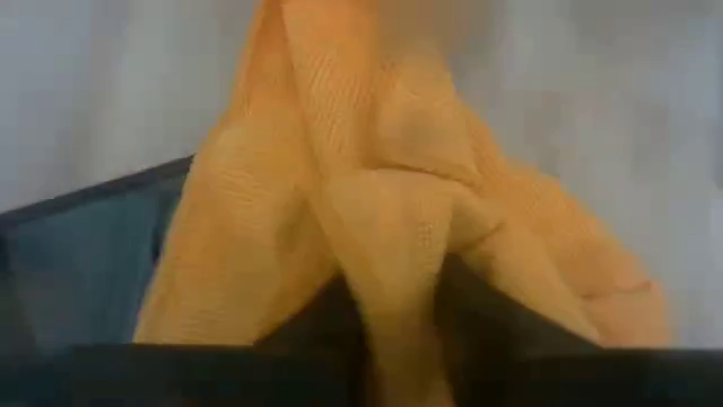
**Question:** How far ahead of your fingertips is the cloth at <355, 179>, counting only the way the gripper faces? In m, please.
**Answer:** 0.011 m.

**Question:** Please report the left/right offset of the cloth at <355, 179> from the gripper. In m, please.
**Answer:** Left 0.013 m.

